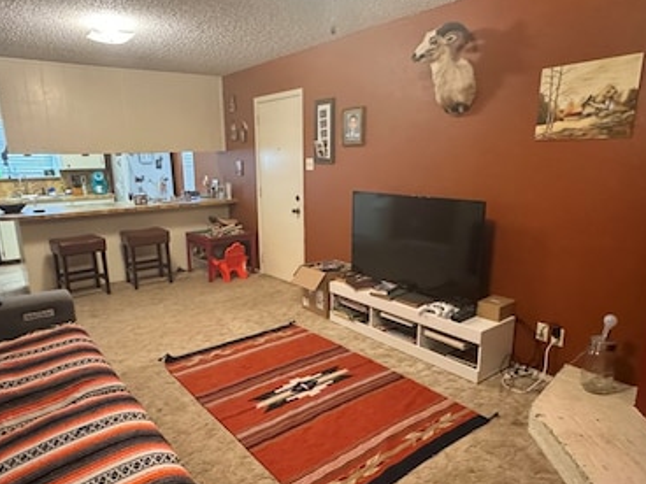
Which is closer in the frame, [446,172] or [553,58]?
[553,58]

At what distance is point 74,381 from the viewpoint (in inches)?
70.0

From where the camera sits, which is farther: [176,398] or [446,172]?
[446,172]

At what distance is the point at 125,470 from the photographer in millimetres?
1283

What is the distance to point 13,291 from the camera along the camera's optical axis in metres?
4.91

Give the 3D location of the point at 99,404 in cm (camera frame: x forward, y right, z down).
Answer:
(162, -84, 61)

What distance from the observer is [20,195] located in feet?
21.1

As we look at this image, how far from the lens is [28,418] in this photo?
1569 millimetres

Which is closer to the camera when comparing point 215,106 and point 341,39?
point 341,39

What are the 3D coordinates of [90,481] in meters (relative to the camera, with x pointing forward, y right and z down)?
(1.24, -0.68, 0.70)

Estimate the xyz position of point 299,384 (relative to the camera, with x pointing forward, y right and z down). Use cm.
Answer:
(275, -16, 90)

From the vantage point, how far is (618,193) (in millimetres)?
2445

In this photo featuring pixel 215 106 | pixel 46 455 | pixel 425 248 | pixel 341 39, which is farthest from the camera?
pixel 215 106

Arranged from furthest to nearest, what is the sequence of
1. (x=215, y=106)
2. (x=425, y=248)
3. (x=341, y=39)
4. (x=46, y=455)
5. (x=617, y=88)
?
(x=215, y=106) → (x=341, y=39) → (x=425, y=248) → (x=617, y=88) → (x=46, y=455)

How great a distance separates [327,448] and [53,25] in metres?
3.45

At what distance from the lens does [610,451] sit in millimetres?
1903

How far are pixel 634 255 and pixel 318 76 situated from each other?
2.92 metres

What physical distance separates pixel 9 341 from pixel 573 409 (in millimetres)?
2821

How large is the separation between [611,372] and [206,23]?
3424mm

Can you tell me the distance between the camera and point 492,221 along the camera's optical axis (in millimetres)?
3021

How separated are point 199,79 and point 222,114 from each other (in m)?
0.48

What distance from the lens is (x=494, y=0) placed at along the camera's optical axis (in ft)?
9.38

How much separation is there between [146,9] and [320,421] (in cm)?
281
